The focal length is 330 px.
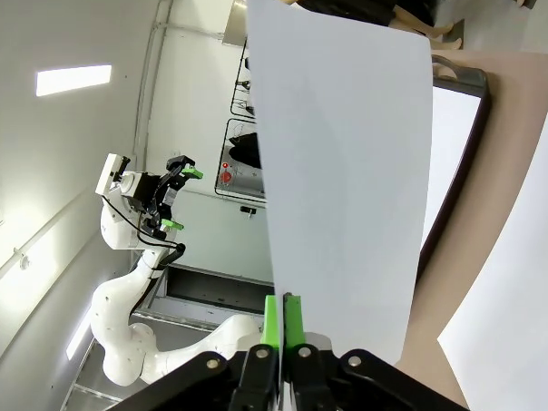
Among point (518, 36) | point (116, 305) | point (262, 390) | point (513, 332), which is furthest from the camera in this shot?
point (518, 36)

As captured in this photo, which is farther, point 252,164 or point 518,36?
point 252,164

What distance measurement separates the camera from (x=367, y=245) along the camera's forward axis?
0.165 m

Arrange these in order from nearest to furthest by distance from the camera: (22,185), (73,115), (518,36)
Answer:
(518,36)
(22,185)
(73,115)

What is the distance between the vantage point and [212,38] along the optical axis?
151.69 inches

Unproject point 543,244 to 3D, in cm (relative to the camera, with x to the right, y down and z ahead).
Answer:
(24.2, 3.3, 22.1)

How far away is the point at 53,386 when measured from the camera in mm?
2267

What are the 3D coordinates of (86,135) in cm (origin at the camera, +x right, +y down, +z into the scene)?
(-178.1, -67.5, 271.7)

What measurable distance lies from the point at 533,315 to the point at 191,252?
5049 millimetres

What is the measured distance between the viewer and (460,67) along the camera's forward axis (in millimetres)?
366

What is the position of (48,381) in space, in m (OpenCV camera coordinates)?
(-2.105, 1.599, 2.187)

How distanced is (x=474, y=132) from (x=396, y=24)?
67.89 inches

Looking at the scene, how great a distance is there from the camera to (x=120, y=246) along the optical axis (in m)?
0.658

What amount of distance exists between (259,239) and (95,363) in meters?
2.896

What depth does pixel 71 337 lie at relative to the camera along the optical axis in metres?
2.706

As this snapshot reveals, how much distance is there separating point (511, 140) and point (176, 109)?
14.273ft

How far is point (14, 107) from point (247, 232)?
3.673 meters

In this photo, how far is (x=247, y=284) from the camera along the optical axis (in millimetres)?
5253

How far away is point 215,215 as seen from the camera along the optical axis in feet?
15.674

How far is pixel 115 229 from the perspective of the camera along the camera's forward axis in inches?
24.73

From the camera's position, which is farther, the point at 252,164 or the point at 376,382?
the point at 252,164

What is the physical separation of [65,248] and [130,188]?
2651 millimetres

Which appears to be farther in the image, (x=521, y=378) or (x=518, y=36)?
(x=518, y=36)
